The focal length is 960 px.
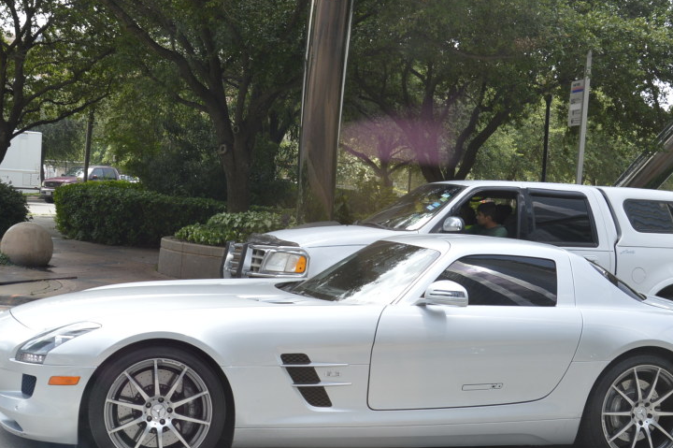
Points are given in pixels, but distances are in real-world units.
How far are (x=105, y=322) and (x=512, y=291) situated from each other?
8.04 feet

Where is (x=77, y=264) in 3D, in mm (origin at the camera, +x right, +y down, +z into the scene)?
(-4723, 732, 17451)

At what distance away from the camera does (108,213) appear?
876 inches

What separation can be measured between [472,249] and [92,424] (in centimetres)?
253

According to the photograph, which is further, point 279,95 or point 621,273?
point 279,95

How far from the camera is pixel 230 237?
15333 mm

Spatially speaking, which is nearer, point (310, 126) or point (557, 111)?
point (310, 126)

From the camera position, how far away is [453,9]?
48.8ft

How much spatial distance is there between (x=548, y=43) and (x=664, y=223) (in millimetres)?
6544

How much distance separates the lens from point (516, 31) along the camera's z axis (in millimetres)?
15409

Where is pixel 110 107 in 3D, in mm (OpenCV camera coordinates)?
(-7202, -3728, 30482)

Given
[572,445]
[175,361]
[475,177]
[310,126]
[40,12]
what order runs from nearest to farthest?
[175,361] → [572,445] → [310,126] → [40,12] → [475,177]

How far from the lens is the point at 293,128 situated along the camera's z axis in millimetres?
27333

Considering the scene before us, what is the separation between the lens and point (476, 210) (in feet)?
33.2

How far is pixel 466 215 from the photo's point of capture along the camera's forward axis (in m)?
10.1

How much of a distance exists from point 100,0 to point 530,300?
40.3 feet

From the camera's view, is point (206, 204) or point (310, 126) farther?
point (206, 204)

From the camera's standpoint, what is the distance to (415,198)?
10700 mm

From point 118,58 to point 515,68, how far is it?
8.60 meters

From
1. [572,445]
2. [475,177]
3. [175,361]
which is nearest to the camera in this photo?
[175,361]

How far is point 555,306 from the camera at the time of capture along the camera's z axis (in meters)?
5.95

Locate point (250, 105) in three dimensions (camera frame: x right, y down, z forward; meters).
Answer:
(-1.70, -2.34, 18.92)

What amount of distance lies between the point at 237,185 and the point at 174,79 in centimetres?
354
